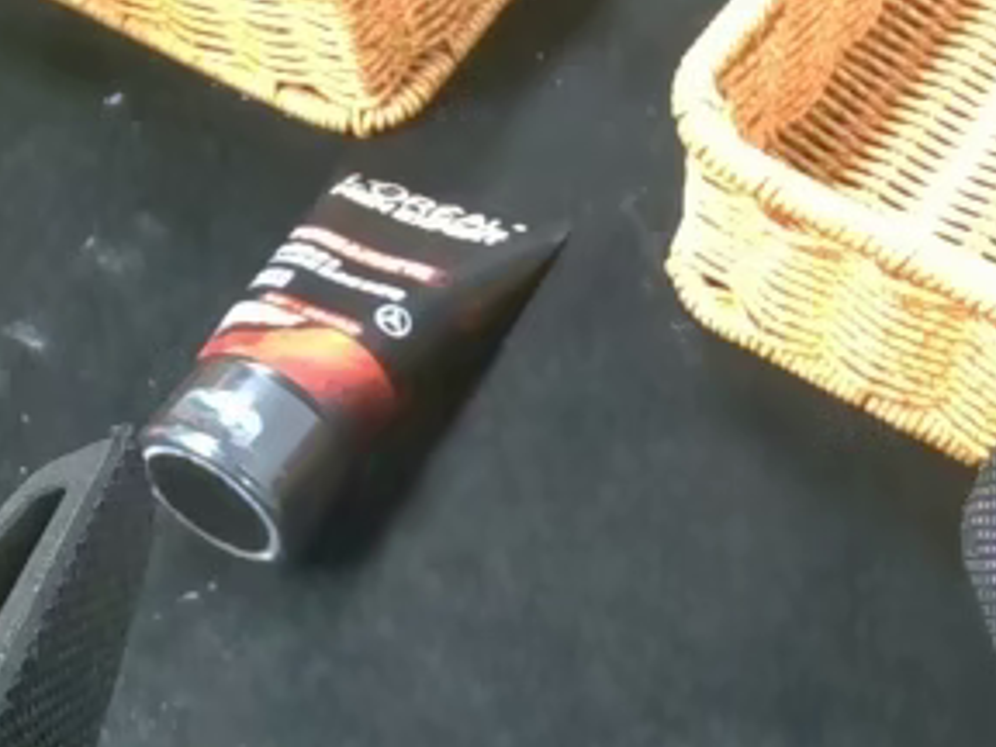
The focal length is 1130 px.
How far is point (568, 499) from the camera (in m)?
0.296
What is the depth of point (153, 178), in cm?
35.7
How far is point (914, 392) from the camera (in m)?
0.274
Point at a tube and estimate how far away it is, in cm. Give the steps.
Pixel: (385, 295)
Edge pixels: (255, 276), (407, 402)
Size in pixels = √((407 − 255)² + (402 − 276)²) = 197 px
Real size ≈ 5.3 cm
Distance = focal length × real size / size in pixels = 1130 × 5.3 / 197 = 30.4 cm
